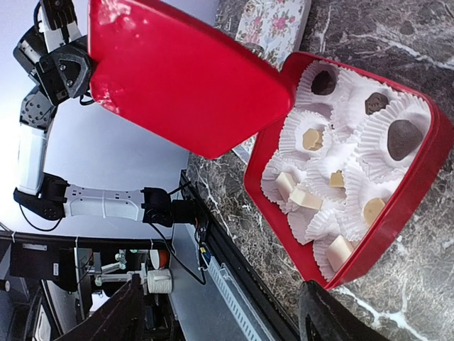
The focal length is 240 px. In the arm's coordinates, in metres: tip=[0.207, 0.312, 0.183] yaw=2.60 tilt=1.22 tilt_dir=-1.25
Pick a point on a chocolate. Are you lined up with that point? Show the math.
Chocolate: pixel (403, 138)
Going straight down, the gripper lands at: (400, 246)
Gap right in the picture ≈ 0.020 m
Gap up in the picture ≈ 0.088 m
Picture right, in the arm's axes = (cos(yaw), sin(yaw)) = (cos(2.60), sin(2.60)) = (-0.857, 0.516)
Picture up, in the arm's axes = (-sin(yaw), cos(yaw)) = (-0.516, -0.857)
Move = gap right × picture right + gap up × picture up = 0.020 × (-0.857, 0.516) + 0.088 × (-0.516, -0.857) = (-0.063, -0.065) m
Goal = tip + move = (0.207, 0.312) + (-0.063, -0.065) = (0.144, 0.247) m
Length of the move = √((-0.063)² + (-0.065)²) = 0.091 m
Lined up (within 0.02 m)? 0.091 ≥ 0.02, so no
